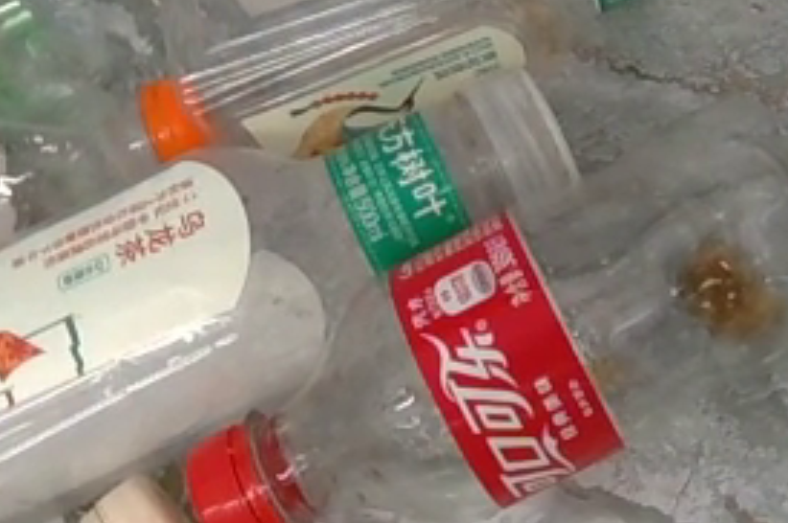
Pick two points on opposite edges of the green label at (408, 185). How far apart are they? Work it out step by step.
Actual size ≈ 2.7 cm
Edges: (347, 216), (448, 166)
Apparent size = √((448 - 347)² + (216 - 166)²) = 113 px
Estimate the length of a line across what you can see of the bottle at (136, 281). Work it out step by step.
Actual size ≈ 6.1 cm
Edges: (99, 201), (206, 430)
Apparent size = √((206 - 99)² + (430 - 201)²) = 253 px
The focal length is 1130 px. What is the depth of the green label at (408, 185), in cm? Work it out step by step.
Depth = focal length · actual size / apparent size = 1130 · 2.7 / 113 = 27.0 cm
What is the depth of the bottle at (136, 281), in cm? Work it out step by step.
Depth = focal length · actual size / apparent size = 1130 · 6.1 / 253 = 27.2 cm
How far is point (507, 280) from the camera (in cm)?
24.0
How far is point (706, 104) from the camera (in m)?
0.321
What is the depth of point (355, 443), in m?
0.260
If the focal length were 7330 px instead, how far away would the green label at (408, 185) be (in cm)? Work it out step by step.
Depth = focal length · actual size / apparent size = 7330 · 2.7 / 113 = 175.1 cm
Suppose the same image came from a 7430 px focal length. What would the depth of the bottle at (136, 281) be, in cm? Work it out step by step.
Depth = focal length · actual size / apparent size = 7430 · 6.1 / 253 = 179.1 cm
